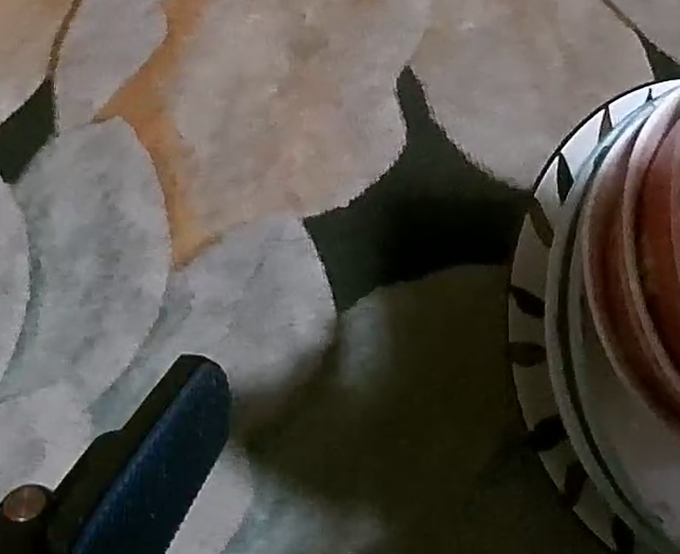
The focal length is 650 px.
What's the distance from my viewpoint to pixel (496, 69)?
Estimated at 24.8 cm.

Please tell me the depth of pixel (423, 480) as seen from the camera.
Roughly 20.8 cm.

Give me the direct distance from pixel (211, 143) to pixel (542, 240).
Around 12.3 cm.

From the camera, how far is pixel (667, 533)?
Approximately 14.9 cm.

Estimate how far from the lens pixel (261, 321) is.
It's about 21.9 cm away.

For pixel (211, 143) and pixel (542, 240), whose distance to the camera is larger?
Pixel (211, 143) is further away.

